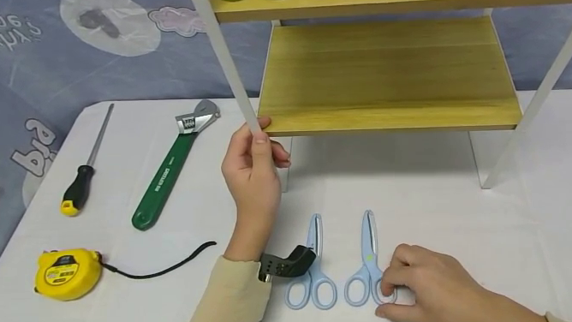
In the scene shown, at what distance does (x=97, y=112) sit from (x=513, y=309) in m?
0.717

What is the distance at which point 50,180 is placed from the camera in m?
0.685

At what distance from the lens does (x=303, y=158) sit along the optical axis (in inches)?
24.41

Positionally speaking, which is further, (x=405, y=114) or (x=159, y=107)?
(x=159, y=107)

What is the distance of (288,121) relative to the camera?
0.451 metres

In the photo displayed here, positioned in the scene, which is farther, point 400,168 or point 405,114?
point 400,168

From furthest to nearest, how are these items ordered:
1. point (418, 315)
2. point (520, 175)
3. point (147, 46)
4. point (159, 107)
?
point (159, 107) > point (147, 46) > point (520, 175) > point (418, 315)

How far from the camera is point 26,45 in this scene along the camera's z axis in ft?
2.156

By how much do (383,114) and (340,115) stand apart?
46mm

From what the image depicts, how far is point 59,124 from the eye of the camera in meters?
0.755

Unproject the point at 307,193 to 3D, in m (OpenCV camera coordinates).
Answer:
(0.032, 0.052, 0.582)

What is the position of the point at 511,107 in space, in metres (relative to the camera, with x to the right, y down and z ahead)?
(0.243, -0.064, 0.407)

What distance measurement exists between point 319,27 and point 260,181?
0.815ft

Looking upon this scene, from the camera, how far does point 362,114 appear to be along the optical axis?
0.437 meters

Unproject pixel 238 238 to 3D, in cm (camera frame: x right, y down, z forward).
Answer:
(-5.0, 9.3, 45.7)

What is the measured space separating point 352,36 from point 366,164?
0.203m

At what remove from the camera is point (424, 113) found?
0.424m

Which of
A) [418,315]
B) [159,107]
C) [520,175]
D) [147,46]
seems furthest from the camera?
[159,107]

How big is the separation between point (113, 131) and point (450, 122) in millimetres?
553

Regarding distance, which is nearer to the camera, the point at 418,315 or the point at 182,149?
the point at 418,315

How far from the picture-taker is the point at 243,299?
1.402 feet

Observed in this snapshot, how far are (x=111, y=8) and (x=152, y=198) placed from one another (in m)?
0.297

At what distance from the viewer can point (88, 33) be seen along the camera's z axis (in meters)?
0.625
